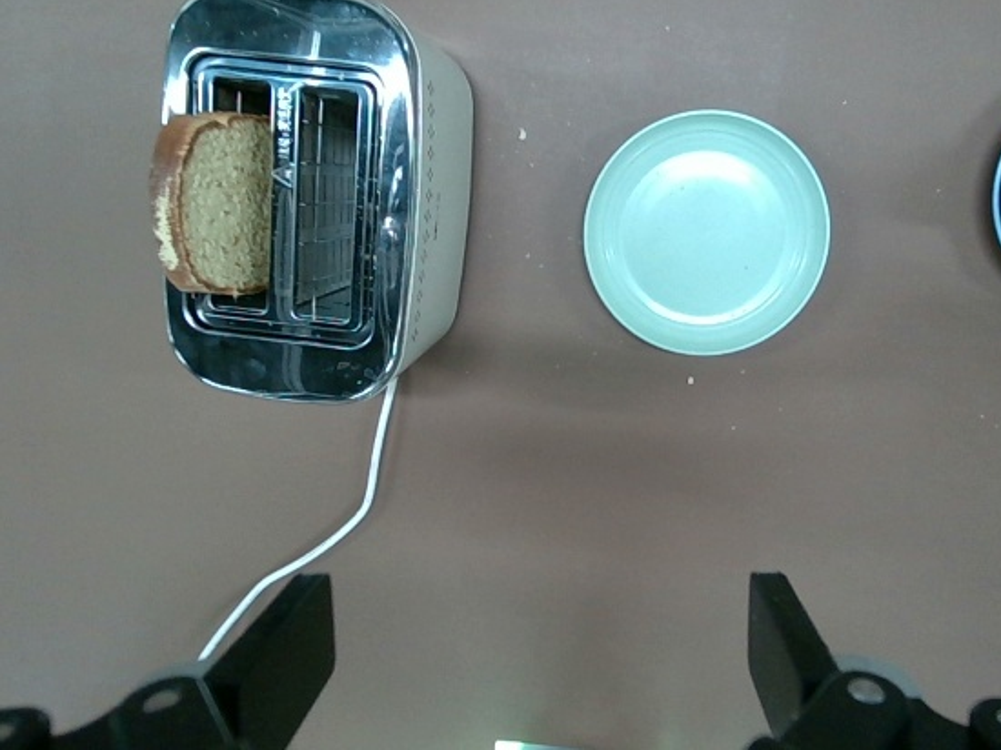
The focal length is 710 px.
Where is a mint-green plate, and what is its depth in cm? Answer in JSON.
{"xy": [705, 232], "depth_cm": 58.7}
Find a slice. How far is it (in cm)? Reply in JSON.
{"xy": [212, 157], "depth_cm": 39.0}
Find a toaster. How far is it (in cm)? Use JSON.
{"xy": [366, 104], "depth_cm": 40.8}
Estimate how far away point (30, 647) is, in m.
0.696
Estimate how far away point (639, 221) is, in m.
0.587
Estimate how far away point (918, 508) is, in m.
0.635
